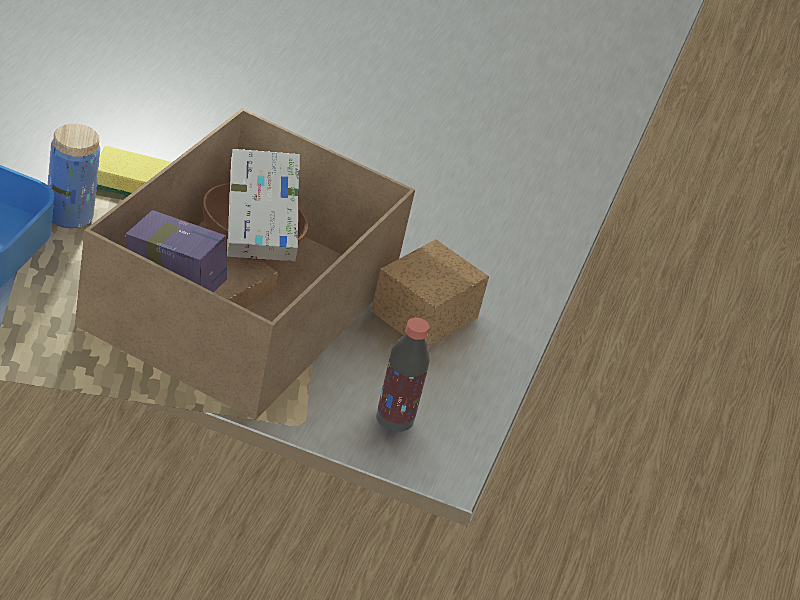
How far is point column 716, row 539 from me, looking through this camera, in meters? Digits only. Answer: 3.64
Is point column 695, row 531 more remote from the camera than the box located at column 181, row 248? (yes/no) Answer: Yes
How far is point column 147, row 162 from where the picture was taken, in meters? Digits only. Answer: 2.93
